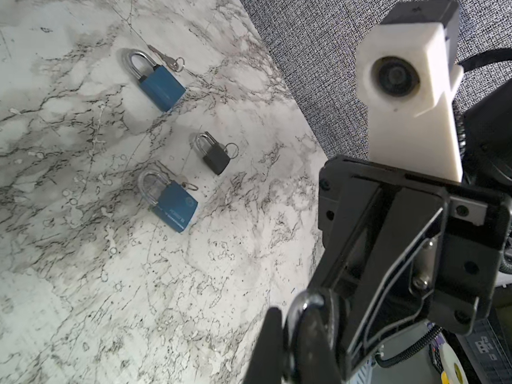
Query: Which way should the blue padlock near (175, 205) be pushed to move it toward the middle of the photo, right or left?
Result: right
Query: Want the blue padlock near (175, 205) closer to the image centre? Push it from which side, left or right?
Result: left
Query: To get farther from the smaller dark padlock near (214, 152), which way should the gripper slide sideways in the camera's view, right or left?
Result: right
